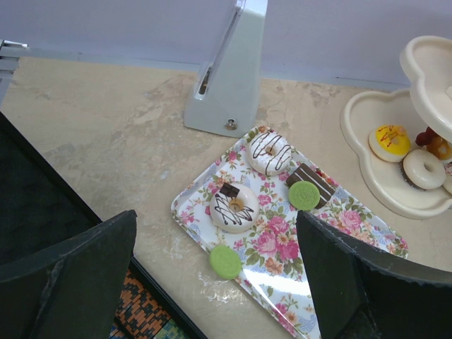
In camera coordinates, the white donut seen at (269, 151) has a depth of 409 mm.
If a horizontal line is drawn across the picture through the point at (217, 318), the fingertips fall above it.
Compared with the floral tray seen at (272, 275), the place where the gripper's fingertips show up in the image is higher.
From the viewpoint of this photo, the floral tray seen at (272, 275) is 362 mm away.
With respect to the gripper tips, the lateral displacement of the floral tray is 64 mm to the right.
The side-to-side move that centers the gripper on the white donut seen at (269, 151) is 67 mm to the right.
